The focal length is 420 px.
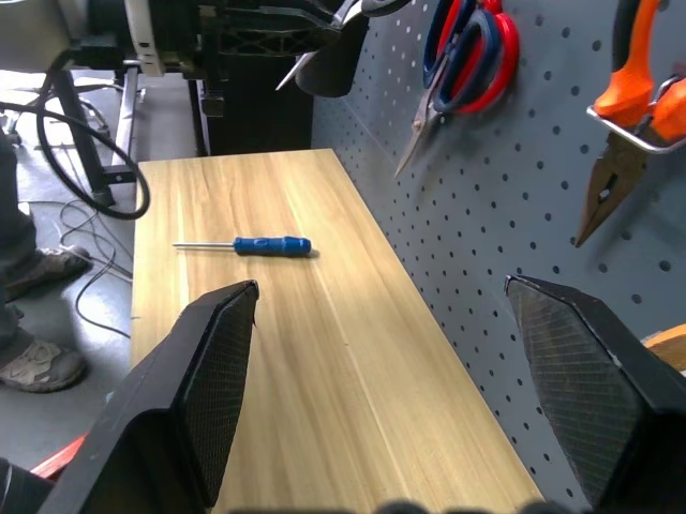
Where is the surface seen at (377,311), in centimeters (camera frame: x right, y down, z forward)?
(3.8, 5.5, 43.7)

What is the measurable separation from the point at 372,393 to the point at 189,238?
10.94 inches

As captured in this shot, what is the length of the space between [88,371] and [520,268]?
1.169 meters

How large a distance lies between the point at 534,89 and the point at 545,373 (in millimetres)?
229

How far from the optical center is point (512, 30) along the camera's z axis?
0.265 m

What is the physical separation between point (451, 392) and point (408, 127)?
25.3 cm

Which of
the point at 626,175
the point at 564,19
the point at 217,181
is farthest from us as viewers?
the point at 217,181

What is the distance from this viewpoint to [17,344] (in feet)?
3.308

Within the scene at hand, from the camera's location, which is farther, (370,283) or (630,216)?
(370,283)

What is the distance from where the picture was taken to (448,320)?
403 millimetres

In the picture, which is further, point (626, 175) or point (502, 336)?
point (502, 336)

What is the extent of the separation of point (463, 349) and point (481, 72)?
0.235 m

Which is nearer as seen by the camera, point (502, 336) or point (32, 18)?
point (32, 18)

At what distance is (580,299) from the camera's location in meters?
0.081

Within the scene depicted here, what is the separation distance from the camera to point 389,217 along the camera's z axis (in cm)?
49.9

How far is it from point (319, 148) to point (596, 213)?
22.38 inches

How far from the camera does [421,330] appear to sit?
422 mm

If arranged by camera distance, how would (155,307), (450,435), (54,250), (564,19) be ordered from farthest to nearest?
(54,250)
(155,307)
(450,435)
(564,19)

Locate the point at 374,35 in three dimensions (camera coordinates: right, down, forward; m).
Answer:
(0.036, -0.240, 0.456)

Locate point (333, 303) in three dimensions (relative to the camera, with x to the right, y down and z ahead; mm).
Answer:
(-7, 48, 440)

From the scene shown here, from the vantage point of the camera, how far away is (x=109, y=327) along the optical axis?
47.67 inches

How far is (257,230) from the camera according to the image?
0.515m

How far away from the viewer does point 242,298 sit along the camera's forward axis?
9.5 cm
